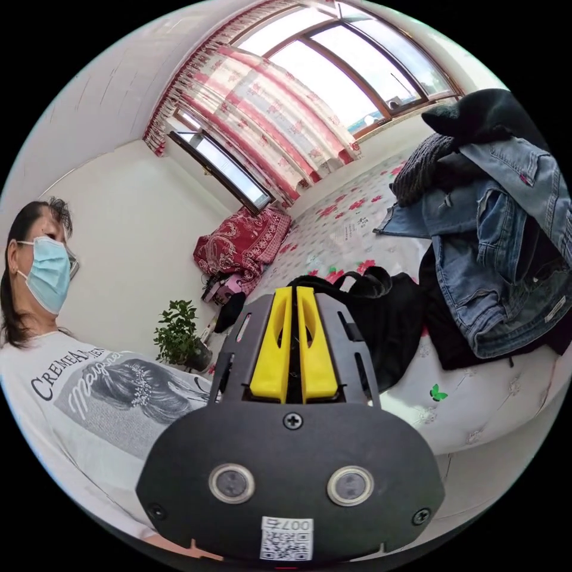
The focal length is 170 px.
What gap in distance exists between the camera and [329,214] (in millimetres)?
1486

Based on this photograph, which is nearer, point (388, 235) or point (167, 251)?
point (388, 235)

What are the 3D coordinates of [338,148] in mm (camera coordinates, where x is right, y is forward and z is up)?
(603, 1398, 1570)

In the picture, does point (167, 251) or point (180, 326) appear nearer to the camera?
point (180, 326)

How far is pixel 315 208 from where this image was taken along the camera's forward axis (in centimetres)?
189.6

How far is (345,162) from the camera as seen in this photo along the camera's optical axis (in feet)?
4.93

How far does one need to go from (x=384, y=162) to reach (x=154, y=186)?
9.267ft

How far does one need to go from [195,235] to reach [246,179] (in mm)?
1037

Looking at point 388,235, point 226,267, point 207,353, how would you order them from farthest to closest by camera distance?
point 226,267
point 207,353
point 388,235

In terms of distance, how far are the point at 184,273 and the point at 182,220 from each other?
2.305 feet

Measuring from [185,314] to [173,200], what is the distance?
159.9 cm

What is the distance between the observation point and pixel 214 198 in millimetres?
2127

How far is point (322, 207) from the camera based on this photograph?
177.3 centimetres

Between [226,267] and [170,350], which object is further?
[226,267]

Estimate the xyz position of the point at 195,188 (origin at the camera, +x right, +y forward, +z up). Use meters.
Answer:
(-1.266, 1.929, 1.444)

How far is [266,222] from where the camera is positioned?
1.89m

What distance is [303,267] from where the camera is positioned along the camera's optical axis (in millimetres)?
1140

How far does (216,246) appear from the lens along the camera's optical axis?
4.967ft

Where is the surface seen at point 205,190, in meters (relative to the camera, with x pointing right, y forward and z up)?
(-1.158, 2.048, 1.465)

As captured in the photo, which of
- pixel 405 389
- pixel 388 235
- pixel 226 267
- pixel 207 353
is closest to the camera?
pixel 405 389

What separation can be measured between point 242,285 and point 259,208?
1.01 metres

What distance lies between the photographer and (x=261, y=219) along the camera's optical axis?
187.1 cm

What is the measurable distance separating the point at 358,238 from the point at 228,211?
203.1 cm
